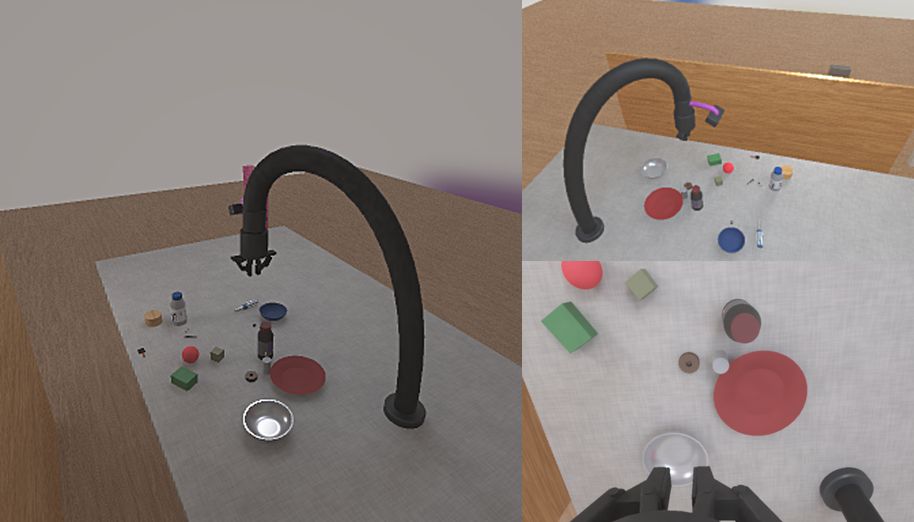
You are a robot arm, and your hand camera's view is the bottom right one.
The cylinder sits 24.4 cm from the gripper's fingertips.
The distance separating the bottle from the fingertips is 19.2 cm.
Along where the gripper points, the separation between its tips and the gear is 27.1 cm.
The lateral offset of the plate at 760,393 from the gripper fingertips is 9.6 cm to the right.
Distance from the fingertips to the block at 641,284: 27.7 cm.
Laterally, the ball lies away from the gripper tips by 13.0 cm to the left.
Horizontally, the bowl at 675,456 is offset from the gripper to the left.
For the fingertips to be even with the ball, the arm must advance 23.9 cm.
